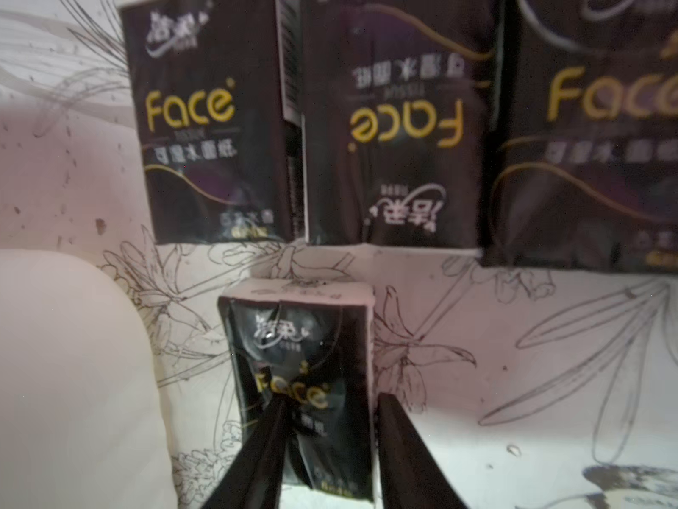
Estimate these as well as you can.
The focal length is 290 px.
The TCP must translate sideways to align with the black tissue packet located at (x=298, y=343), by 1 centimetre to the left.
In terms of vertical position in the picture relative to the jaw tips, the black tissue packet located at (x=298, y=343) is further up.
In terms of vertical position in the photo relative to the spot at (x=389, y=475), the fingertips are further up.
